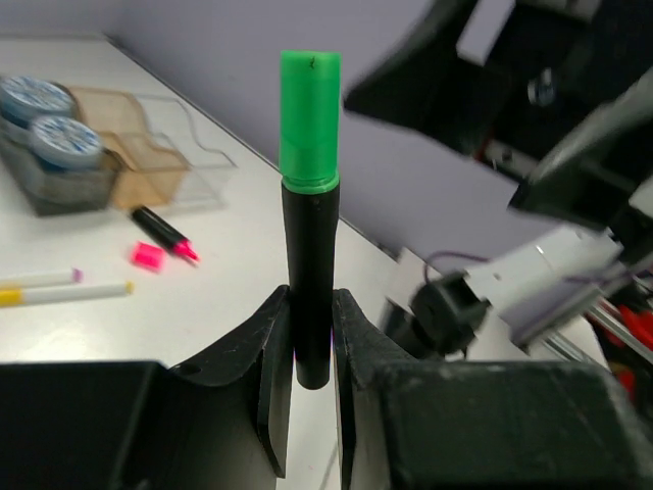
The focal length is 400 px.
<question>How broad is the small green cap at column 309, row 71?</question>
<answer>To fit around the small green cap at column 309, row 71, the fingers should spread 1.5 cm.</answer>
<question>real length of the small green cap at column 309, row 71?</question>
<answer>End to end, the small green cap at column 309, row 71 spans about 3.4 cm.</answer>
<question>From the camera's point of view, is the small green cap at column 309, row 71 or the pink cap at column 146, row 255 farther away?</question>
<answer>Measured from the camera, the farther of the pink cap at column 146, row 255 and the small green cap at column 309, row 71 is the pink cap.</answer>
